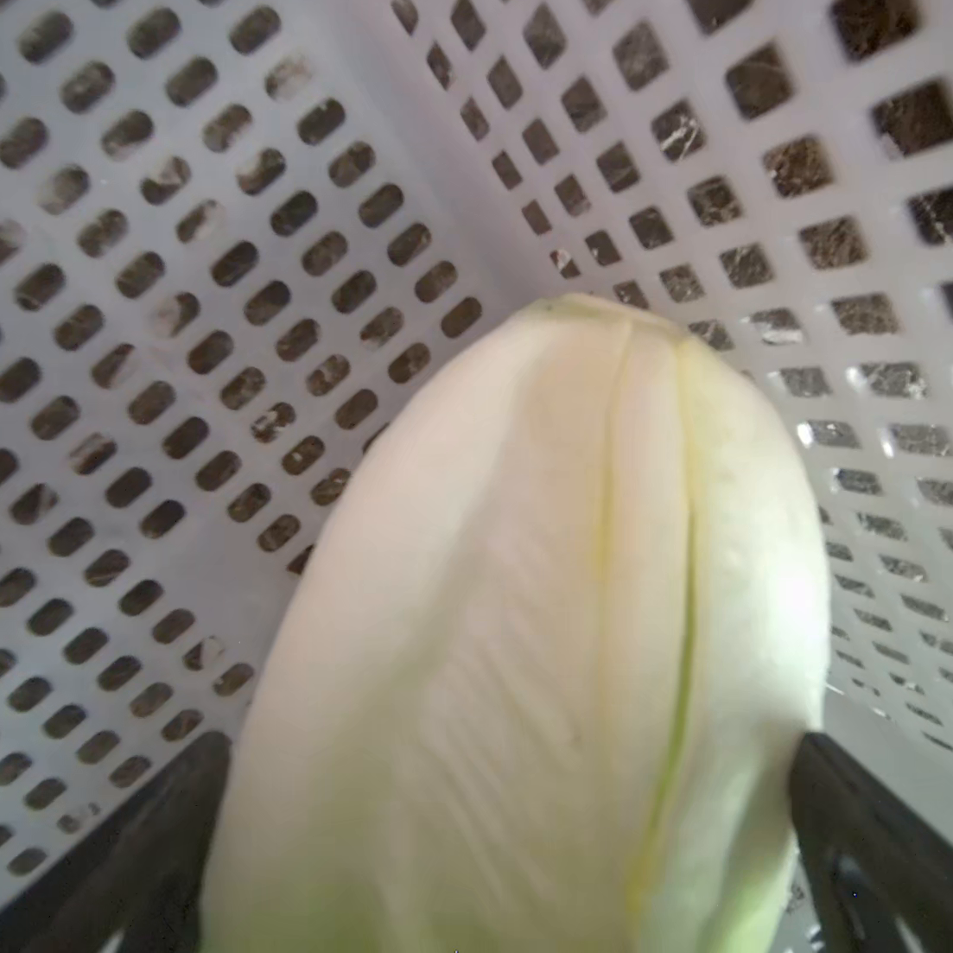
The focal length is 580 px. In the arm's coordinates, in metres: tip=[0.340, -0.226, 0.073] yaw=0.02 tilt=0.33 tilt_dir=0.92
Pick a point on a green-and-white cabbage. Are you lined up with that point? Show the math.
Green-and-white cabbage: at (635, 616)
Going straight down, the gripper lands at: (453, 594)
Offset right in the picture ≈ 0.014 m
Offset up in the picture ≈ 0.033 m (measured in the arm's xy plane; from this camera angle, the point appears below the landing spot)
Picture right, in the arm's axes = (cos(yaw), sin(yaw)) = (cos(0.02), sin(0.02)) = (1.000, 0.020)
Picture up, in the arm's axes = (-sin(yaw), cos(yaw)) = (-0.020, 1.000)
Move = offset right · picture right + offset up · picture up = 0.014 · (1.000, 0.020) + 0.033 · (-0.020, 1.000) = (0.013, 0.033) m
Target = tip + move = (0.340, -0.226) + (0.013, 0.033) = (0.353, -0.193) m
Length of the move = √(0.013² + 0.033²) = 0.035 m
Lined up (within 0.02 m)? 0.035 ≥ 0.02, so no
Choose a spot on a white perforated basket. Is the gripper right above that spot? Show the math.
White perforated basket: at (134, 184)
Going straight down, the gripper lands at: (453, 594)
Offset right in the picture ≈ -0.062 m
Offset up in the picture ≈ 0.090 m
Picture right, in the arm's axes = (cos(yaw), sin(yaw)) = (cos(0.02), sin(0.02)) = (1.000, 0.020)
Picture up, in the arm's axes = (-sin(yaw), cos(yaw)) = (-0.020, 1.000)
Move = offset right · picture right + offset up · picture up = -0.062 · (1.000, 0.020) + 0.090 · (-0.020, 1.000) = (-0.064, 0.089) m
Target = tip + move = (0.340, -0.226) + (-0.064, 0.089) = (0.276, -0.137) m
Length of the move = √((-0.064)² + 0.089²) = 0.110 m
Lined up (within 0.02 m)? 0.110 ≥ 0.02, so no
